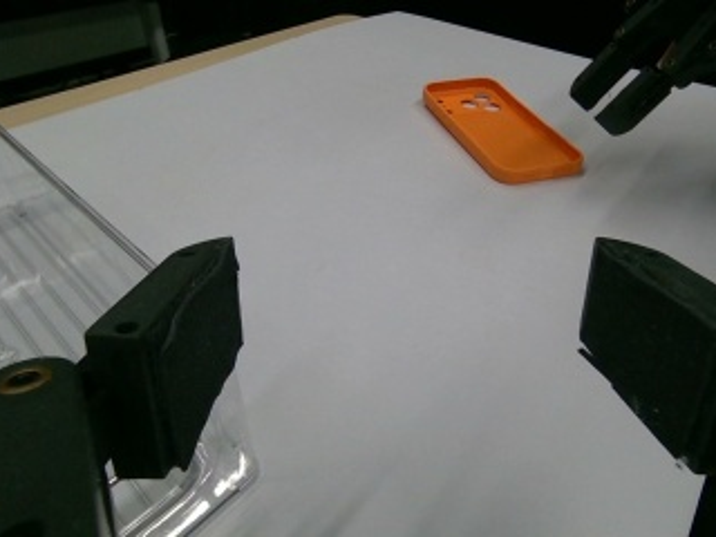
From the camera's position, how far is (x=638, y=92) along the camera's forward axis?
0.925 ft

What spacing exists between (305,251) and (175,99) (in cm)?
25.0

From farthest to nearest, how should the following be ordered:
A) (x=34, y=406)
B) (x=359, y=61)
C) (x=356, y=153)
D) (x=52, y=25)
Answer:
(x=52, y=25) > (x=359, y=61) > (x=356, y=153) > (x=34, y=406)

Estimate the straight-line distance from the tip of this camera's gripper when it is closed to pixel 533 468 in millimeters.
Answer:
122

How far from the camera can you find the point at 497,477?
185 mm

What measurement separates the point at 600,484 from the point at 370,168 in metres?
0.25

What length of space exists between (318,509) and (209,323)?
120 mm

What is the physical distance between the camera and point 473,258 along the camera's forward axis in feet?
0.93

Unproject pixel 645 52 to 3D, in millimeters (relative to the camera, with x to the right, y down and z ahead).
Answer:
(192, -145, 313)

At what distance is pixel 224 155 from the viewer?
36.7 cm

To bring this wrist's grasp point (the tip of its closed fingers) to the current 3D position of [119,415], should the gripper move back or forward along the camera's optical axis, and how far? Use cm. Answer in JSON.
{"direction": "back", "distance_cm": 3.9}

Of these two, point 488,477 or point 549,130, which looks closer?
point 488,477

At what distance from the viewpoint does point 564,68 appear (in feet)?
1.73

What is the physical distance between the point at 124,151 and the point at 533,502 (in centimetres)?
35.4

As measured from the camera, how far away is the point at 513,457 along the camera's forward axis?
0.628 ft

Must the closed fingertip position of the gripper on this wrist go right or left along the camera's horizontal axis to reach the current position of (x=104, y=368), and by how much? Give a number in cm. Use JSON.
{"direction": "left", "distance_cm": 5.1}

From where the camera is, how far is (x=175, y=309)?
77 millimetres

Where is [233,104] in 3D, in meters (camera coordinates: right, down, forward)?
(-0.110, -0.146, 0.437)

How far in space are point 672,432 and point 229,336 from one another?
0.264 feet

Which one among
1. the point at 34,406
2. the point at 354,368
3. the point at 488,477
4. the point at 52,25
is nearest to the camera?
the point at 34,406

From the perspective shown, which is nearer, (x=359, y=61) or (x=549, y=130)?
(x=549, y=130)

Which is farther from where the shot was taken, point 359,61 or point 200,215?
point 359,61

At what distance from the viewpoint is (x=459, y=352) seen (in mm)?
231

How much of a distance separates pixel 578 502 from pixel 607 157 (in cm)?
29.1

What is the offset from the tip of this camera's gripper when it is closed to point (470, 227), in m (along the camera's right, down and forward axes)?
(0.056, -0.028, 0.195)

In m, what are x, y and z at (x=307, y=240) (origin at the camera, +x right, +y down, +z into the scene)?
(-0.030, -0.017, 0.293)

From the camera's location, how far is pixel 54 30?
4.832 feet
